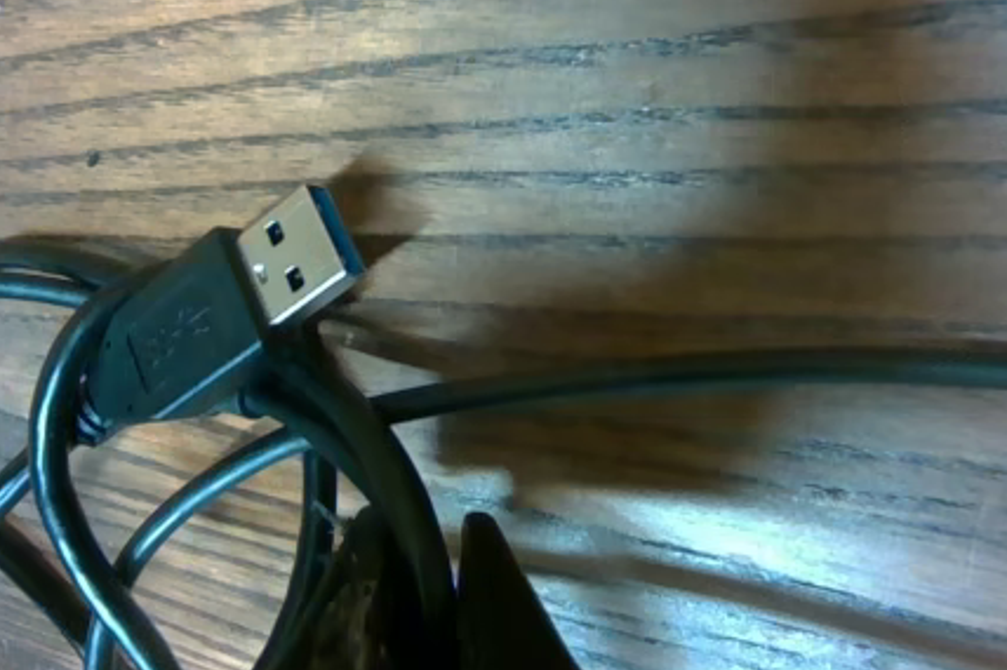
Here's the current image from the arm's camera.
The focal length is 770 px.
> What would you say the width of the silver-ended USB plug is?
0.012 m
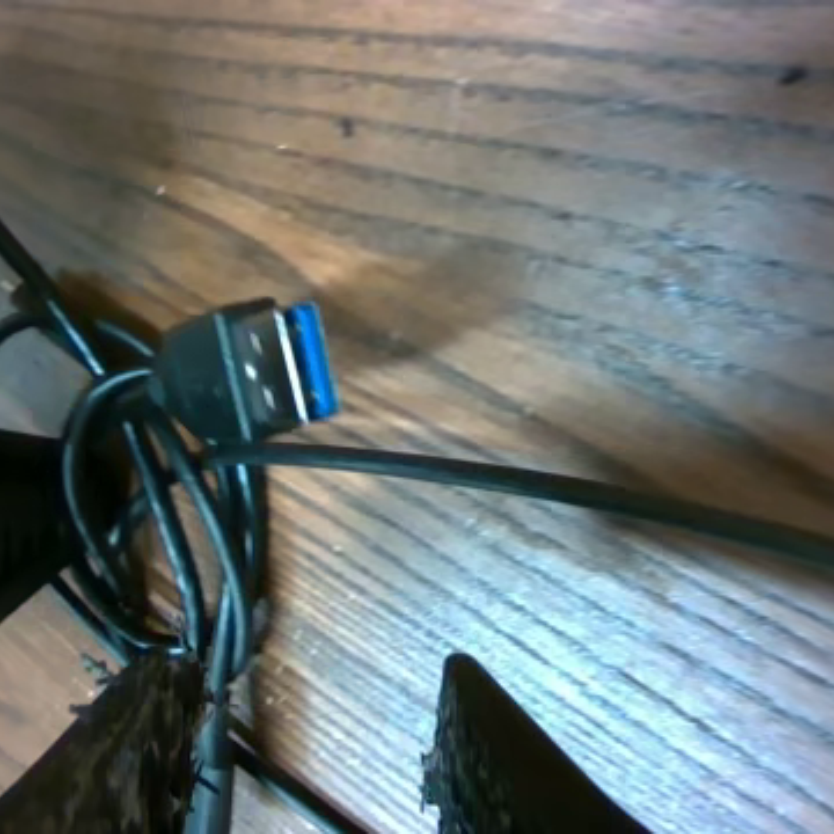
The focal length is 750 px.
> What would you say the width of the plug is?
0.019 m
